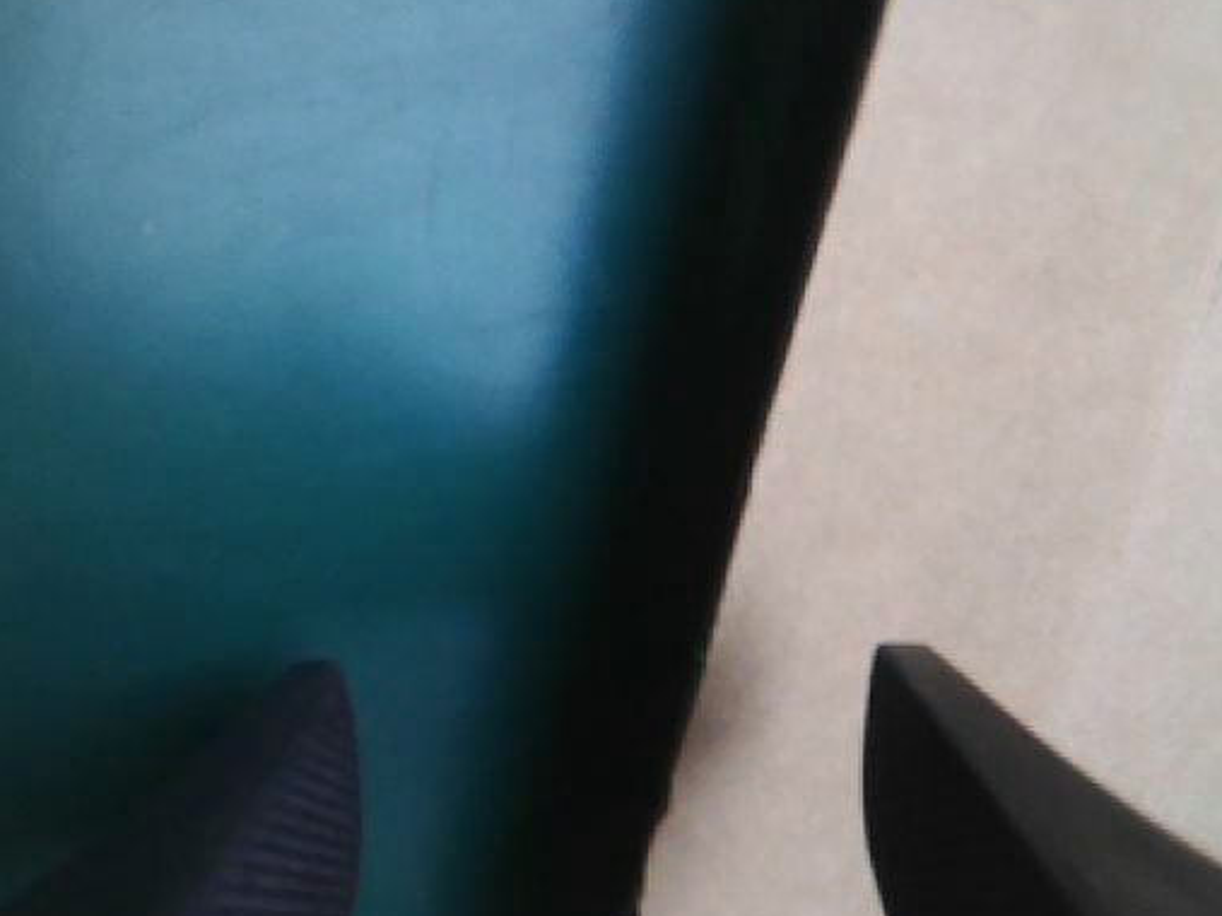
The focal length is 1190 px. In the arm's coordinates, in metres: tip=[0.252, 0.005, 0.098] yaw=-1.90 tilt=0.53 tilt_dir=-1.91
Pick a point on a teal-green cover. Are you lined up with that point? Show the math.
Teal-green cover: at (203, 271)
Going straight down, the gripper lands at: (517, 645)
Offset right in the picture ≈ -0.028 m
Offset up in the picture ≈ 0.048 m
Picture right, in the arm's axes = (cos(yaw), sin(yaw)) = (cos(-1.90), sin(-1.90)) = (-0.323, -0.946)
Picture up, in the arm's axes = (-sin(yaw), cos(yaw)) = (0.946, -0.323)
Move = offset right * picture right + offset up * picture up = -0.028 * (-0.323, -0.946) + 0.048 * (0.946, -0.323) = (0.054, 0.011) m
Target = tip + move = (0.252, 0.005) + (0.054, 0.011) = (0.306, 0.016) m
Length of the move = sqrt(0.054^2 + 0.011^2) = 0.055 m
Lined up (within 0.02 m)? 0.055 >= 0.02, so no
